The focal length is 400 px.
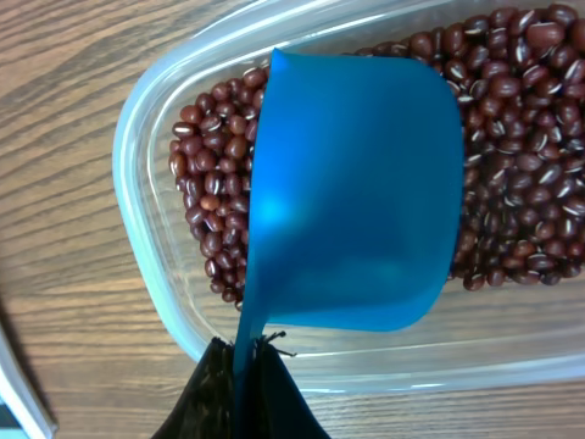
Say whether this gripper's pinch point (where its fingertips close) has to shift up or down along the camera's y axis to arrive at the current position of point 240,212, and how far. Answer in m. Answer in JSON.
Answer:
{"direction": "up", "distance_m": 0.037}

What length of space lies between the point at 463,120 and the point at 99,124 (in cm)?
15.8

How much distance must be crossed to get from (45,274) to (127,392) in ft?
0.292

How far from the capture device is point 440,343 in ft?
0.667

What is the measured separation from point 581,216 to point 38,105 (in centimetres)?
22.9

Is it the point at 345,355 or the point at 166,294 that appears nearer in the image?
the point at 166,294

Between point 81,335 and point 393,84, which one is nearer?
point 393,84

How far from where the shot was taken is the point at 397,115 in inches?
4.14

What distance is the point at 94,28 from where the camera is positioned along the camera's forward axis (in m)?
0.169

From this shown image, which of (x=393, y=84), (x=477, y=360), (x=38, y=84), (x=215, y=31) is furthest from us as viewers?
(x=477, y=360)

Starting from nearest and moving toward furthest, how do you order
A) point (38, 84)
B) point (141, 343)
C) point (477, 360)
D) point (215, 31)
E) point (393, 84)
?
point (393, 84)
point (215, 31)
point (38, 84)
point (477, 360)
point (141, 343)

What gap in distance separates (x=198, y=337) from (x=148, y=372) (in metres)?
0.126

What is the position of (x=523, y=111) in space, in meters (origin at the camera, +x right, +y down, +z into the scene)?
(0.071, -0.034, 0.130)

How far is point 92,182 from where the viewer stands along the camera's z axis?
19.4 centimetres

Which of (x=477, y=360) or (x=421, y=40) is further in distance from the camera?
(x=477, y=360)

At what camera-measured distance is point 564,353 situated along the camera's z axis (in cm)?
19.8

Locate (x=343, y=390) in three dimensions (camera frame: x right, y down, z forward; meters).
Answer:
(0.027, 0.093, 0.219)

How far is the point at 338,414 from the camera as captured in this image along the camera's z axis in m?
0.225

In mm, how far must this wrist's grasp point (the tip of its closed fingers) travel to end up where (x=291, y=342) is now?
120

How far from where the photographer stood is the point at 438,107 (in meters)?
0.111

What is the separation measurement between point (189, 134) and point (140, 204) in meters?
0.029

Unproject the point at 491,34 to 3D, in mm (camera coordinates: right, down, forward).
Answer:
(59, -55, 123)

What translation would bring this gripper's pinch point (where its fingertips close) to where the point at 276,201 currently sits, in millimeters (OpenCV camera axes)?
(6, -39, 0)

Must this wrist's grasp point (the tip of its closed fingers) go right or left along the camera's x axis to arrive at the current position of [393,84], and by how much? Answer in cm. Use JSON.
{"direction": "right", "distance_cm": 3.7}

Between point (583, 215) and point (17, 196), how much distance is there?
25.1 centimetres

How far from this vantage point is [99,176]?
0.193m

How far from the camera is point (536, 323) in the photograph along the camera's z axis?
0.638ft
